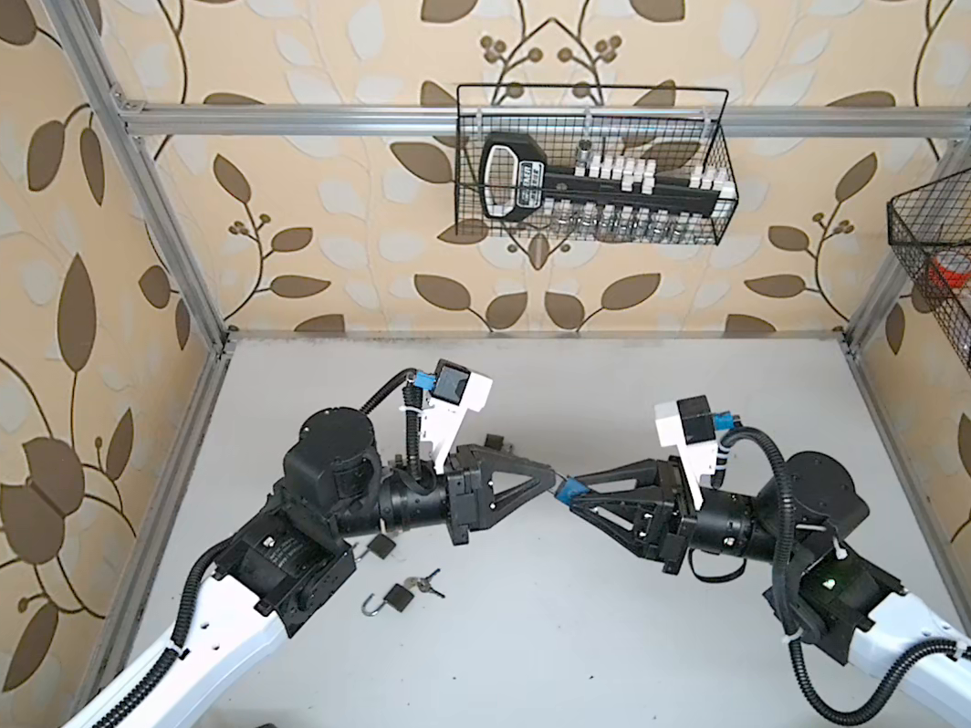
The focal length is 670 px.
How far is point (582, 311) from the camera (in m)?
1.233
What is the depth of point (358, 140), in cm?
97.8
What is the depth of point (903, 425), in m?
1.151
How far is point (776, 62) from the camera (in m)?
0.889
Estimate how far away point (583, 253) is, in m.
1.135
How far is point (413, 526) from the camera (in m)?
0.564
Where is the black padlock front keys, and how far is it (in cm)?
(400, 597), 91.5 cm
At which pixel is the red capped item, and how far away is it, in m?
(944, 267), 0.883 m
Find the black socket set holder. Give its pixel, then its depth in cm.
(517, 179), 85.8 cm
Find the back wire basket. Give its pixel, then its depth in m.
(535, 164), 0.840 m
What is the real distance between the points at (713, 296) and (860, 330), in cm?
28.3
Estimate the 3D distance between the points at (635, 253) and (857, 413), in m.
0.461
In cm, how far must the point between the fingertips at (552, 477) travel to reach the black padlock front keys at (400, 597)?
40.9
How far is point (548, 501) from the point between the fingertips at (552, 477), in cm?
2.2
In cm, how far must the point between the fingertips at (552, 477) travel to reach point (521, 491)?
3.1
